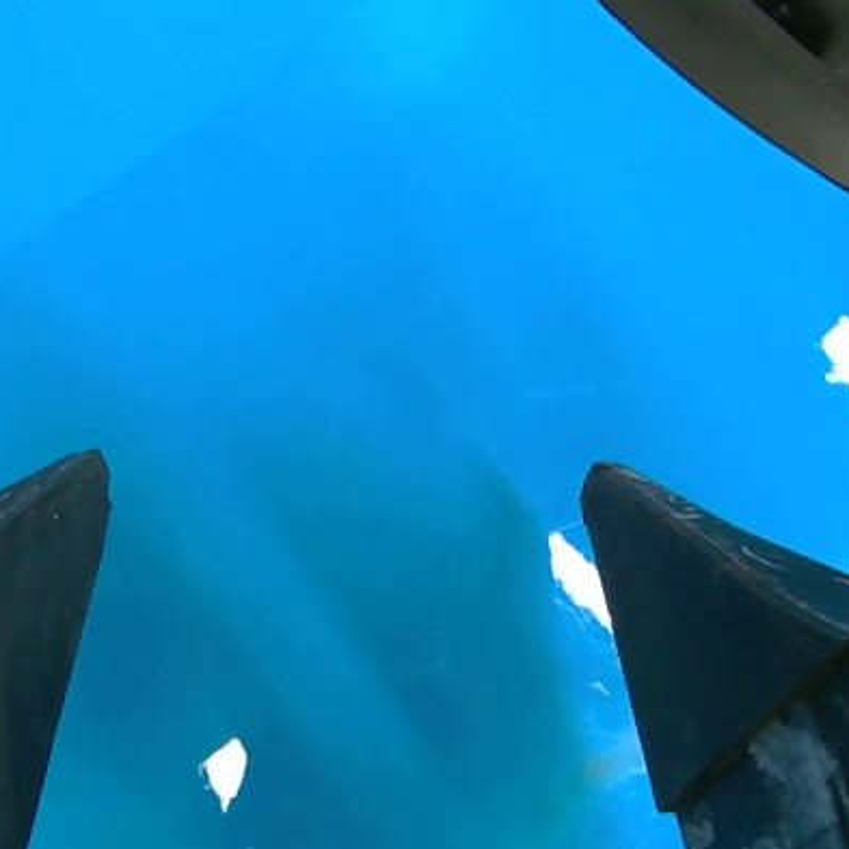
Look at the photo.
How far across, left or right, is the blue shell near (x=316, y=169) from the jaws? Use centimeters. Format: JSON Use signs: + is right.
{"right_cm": -1.0}
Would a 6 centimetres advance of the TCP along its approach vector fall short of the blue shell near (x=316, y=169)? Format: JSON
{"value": true}
